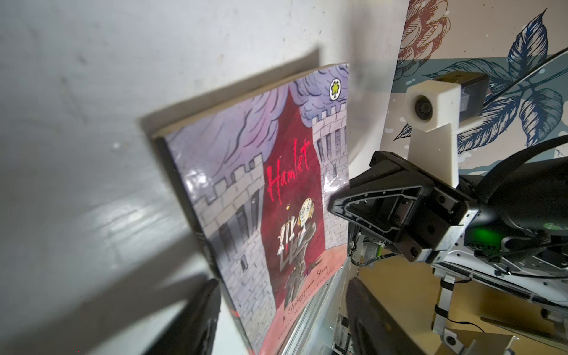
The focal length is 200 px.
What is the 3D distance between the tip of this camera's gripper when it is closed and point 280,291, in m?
0.075

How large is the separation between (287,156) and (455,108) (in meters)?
0.140

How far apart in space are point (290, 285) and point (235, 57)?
0.531 ft

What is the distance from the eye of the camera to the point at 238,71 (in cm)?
8.2

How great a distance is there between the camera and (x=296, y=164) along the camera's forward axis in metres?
0.130

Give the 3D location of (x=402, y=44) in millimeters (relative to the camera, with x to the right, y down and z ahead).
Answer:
(354, -357, 592)

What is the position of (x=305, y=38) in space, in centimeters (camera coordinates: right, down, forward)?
(1.4, -7.7, 12.2)

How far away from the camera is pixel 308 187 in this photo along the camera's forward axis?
0.151m

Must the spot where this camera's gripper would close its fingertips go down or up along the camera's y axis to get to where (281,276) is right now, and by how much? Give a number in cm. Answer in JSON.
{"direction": "down", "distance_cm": 2.3}

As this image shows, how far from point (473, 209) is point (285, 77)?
187mm

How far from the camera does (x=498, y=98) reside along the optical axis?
513mm

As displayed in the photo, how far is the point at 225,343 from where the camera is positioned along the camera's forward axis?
0.120 meters

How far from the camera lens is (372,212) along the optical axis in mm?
209

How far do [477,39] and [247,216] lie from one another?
72.9cm

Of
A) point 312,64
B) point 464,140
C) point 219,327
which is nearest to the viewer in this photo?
point 219,327

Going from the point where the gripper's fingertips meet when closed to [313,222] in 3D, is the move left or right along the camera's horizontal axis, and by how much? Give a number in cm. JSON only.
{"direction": "right", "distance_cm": 2.8}

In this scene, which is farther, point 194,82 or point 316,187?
point 316,187

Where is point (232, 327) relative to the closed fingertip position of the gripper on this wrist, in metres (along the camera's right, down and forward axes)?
(-0.031, 0.038, 0.029)

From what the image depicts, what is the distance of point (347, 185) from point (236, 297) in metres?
0.132

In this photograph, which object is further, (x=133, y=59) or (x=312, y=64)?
(x=312, y=64)

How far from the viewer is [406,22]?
57.3 cm

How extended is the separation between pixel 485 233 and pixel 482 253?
2.8cm

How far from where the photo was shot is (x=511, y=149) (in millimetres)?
526

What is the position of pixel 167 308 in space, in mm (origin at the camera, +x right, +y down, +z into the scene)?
(-47, 51, 81)

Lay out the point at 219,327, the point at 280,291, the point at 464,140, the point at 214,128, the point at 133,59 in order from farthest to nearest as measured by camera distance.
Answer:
the point at 464,140
the point at 280,291
the point at 219,327
the point at 214,128
the point at 133,59

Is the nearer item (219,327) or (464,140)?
(219,327)

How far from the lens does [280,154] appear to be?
0.113 metres
